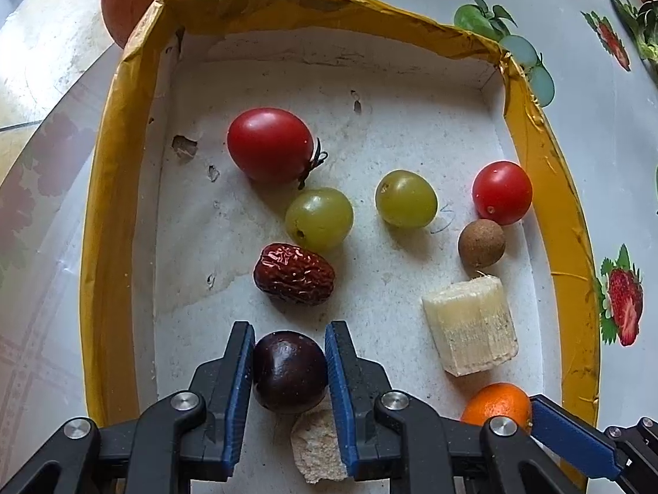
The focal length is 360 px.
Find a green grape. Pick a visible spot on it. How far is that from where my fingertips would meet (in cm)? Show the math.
Where the fingertips would meet: at (286, 334), depth ~ 13.1 cm
Green grape: at (319, 218), depth ~ 12.9 cm
Forward = object depth - fingertip depth = 12.9 - 13.1 = -0.2 cm
Right of the fingertips ~ 1.2 cm
Down from the fingertips ~ -4.2 cm
Distance = sqrt(forward**2 + right**2 + down**2) = sqrt((-0.2)**2 + 1.2**2 + (-4.2)**2) = 4.4 cm
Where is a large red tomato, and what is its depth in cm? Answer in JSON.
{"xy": [270, 144], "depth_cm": 12.8}
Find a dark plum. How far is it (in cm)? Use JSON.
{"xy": [290, 370], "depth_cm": 10.7}
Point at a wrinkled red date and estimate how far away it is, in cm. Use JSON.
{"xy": [294, 273], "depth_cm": 12.5}
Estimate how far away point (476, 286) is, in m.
0.121
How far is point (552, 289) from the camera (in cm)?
14.3
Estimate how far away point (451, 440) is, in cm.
6.5
